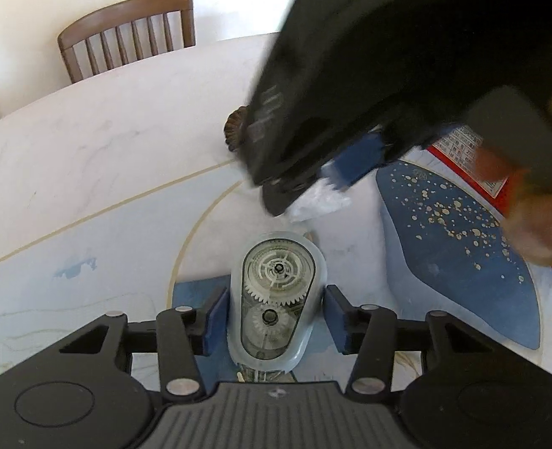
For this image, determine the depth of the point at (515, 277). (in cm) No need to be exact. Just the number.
18

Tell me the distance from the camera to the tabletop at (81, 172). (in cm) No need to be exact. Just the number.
24

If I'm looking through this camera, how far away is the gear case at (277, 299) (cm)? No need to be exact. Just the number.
15

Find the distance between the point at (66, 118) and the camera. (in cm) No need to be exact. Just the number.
31

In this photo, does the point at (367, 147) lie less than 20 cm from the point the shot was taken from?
Yep

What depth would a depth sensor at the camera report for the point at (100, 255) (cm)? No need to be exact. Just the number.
19

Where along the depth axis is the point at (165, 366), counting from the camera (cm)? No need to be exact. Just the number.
7

